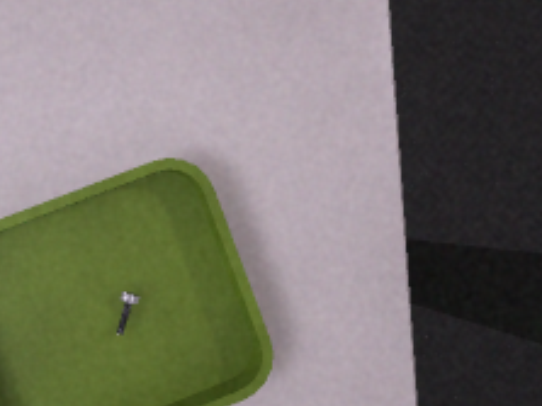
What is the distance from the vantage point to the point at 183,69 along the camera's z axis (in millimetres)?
304

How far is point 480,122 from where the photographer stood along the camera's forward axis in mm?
1300

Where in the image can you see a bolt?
(127, 307)

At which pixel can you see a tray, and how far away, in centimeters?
[69, 307], 28.2 centimeters

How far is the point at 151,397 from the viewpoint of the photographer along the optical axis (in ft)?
0.967

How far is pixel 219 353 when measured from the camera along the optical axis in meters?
0.306

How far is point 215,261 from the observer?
0.305 metres

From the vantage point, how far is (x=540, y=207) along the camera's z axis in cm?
134.0
